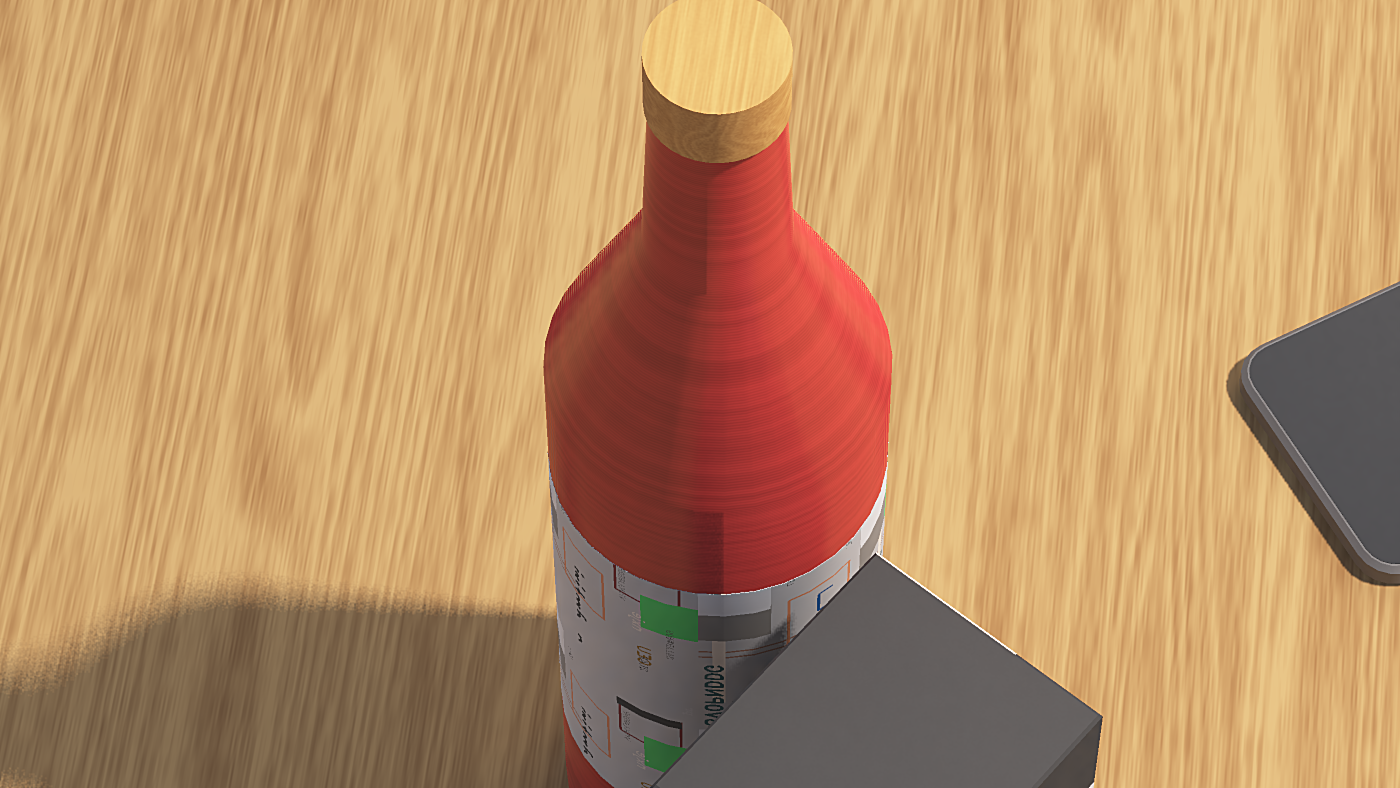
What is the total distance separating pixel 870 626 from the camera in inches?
43.21

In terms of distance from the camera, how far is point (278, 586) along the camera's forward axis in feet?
4.237

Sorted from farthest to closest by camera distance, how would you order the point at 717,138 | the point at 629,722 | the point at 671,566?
1. the point at 629,722
2. the point at 671,566
3. the point at 717,138

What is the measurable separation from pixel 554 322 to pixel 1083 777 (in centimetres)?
15.1

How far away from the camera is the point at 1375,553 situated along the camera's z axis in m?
1.286

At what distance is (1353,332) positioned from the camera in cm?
132.1

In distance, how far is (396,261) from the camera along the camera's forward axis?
52.89 inches

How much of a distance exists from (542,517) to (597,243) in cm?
8.5

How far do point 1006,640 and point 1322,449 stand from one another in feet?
0.318

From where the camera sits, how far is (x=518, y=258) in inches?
52.90

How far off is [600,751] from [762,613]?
9.5 centimetres

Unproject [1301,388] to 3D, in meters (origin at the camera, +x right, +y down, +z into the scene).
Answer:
(0.155, -0.001, 1.312)

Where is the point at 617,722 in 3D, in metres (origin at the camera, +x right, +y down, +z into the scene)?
(-0.019, 0.077, 1.185)

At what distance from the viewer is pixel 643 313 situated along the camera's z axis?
1066mm

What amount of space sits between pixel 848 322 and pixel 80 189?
337 mm

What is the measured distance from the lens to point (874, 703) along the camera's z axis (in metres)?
1.088

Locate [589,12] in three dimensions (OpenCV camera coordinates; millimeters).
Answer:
(-30, -104, 1386)

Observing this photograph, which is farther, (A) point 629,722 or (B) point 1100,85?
(B) point 1100,85

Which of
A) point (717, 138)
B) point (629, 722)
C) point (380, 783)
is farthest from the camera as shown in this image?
point (380, 783)

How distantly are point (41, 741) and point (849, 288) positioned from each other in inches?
11.27

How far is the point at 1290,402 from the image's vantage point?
130.9cm

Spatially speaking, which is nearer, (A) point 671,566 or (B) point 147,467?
(A) point 671,566

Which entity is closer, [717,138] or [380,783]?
[717,138]
